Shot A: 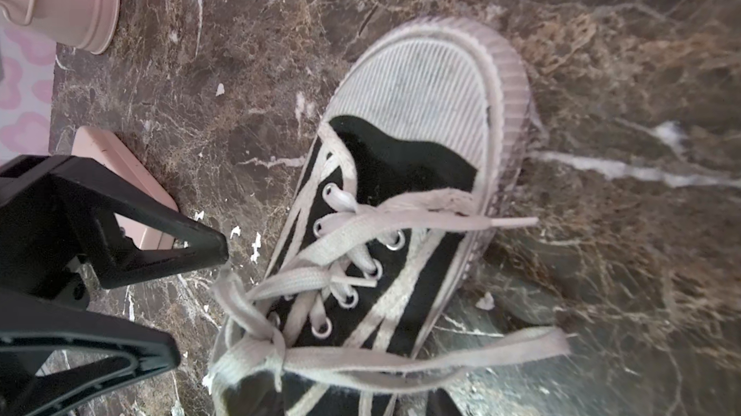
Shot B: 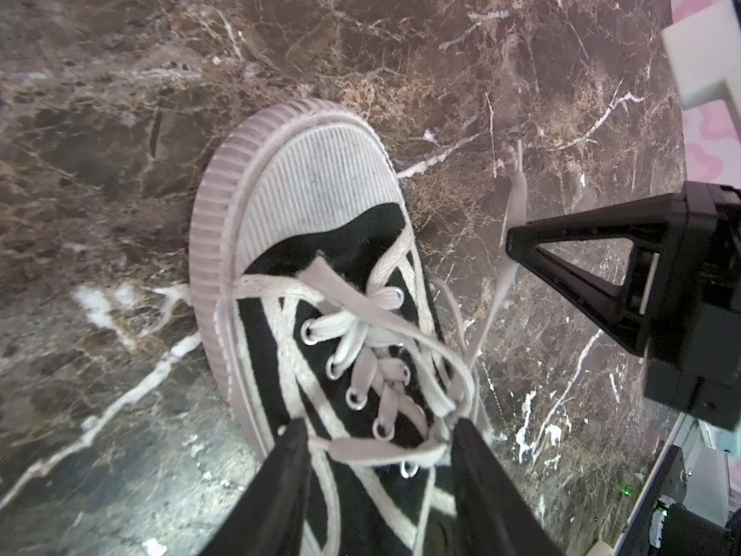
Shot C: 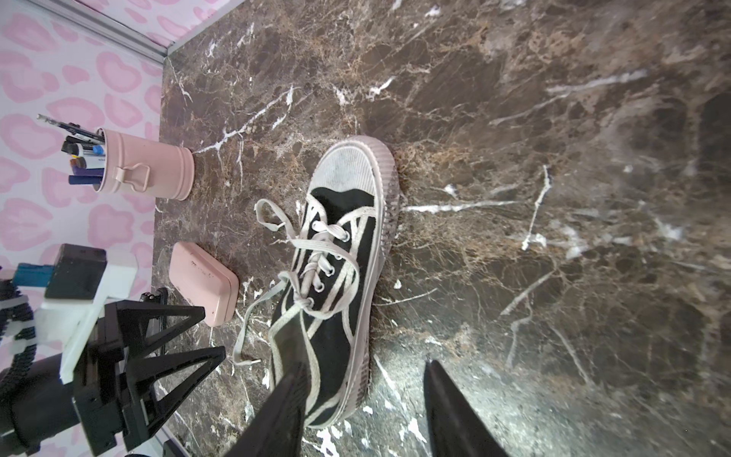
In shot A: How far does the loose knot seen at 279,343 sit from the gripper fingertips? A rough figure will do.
4 centimeters.
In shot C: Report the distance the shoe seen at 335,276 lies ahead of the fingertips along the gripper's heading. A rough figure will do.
11 centimeters in the pointing direction.
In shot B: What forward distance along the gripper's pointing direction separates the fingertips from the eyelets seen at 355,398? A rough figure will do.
About 4 centimeters, forward only.
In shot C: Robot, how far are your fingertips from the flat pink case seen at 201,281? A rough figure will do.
roughly 37 centimeters
